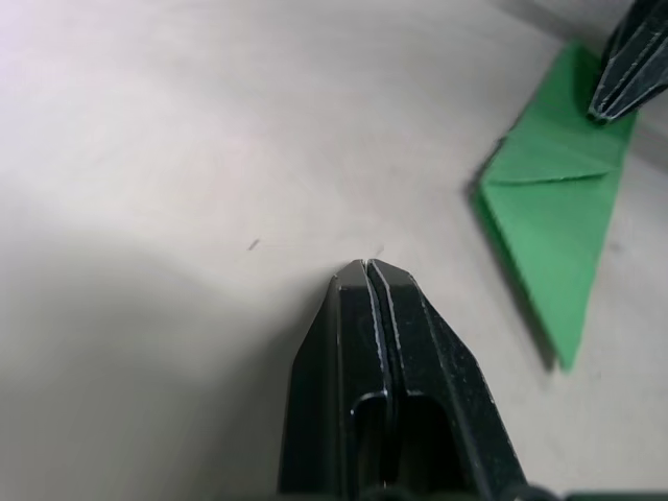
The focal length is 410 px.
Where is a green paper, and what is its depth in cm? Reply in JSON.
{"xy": [546, 195], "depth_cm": 11.8}
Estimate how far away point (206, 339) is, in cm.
8.8
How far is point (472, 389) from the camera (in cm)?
6.1
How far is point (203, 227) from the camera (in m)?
0.10
